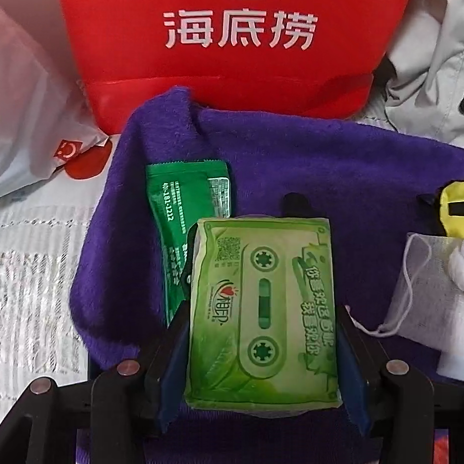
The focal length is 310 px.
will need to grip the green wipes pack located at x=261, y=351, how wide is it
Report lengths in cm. 4.9
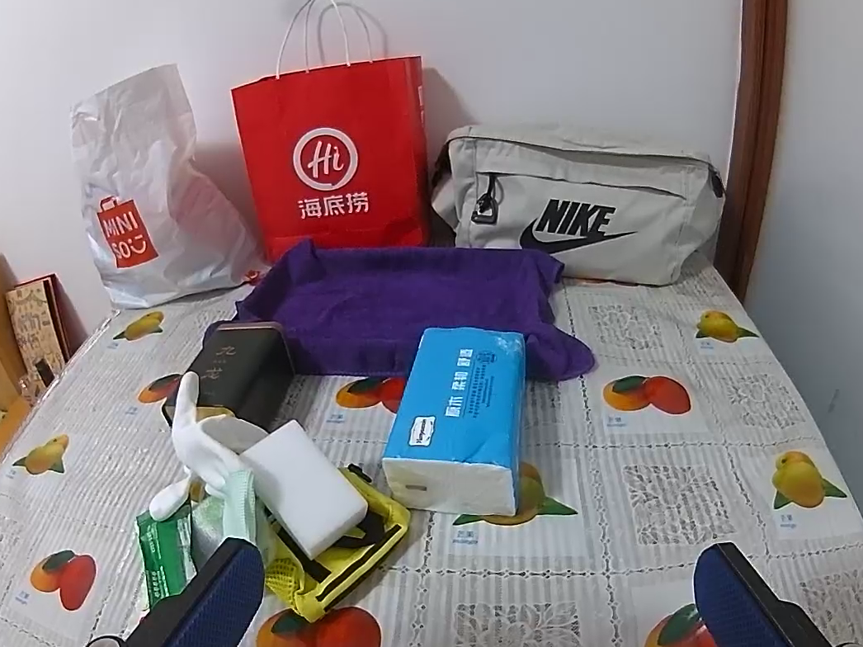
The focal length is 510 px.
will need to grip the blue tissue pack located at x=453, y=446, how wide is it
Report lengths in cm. 8.8
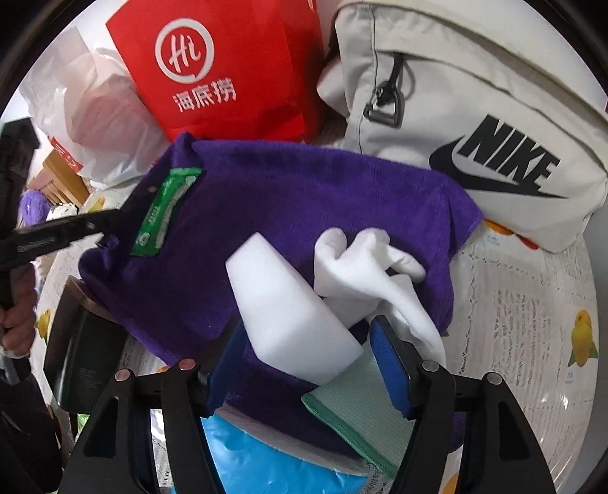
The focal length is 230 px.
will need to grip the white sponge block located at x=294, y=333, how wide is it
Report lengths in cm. 3.7
